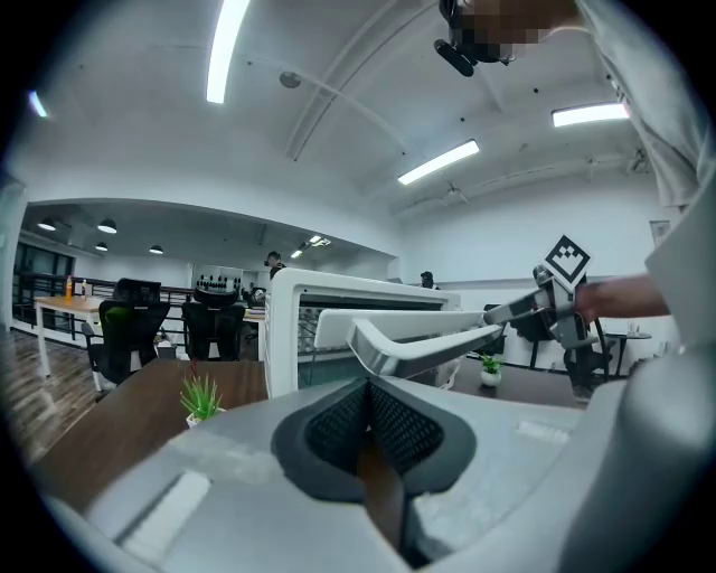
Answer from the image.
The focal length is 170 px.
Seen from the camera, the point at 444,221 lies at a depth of 305 cm.
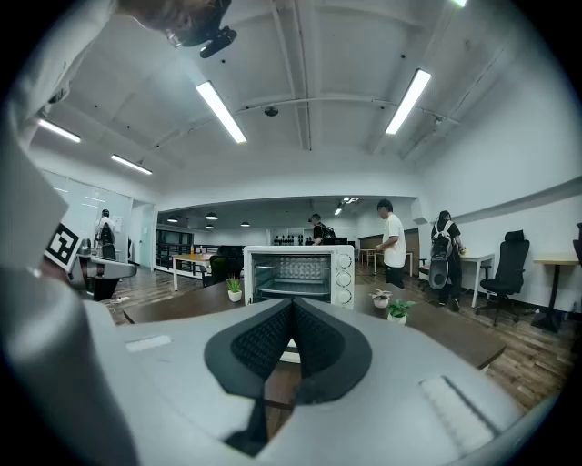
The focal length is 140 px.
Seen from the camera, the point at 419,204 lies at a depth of 247 cm.
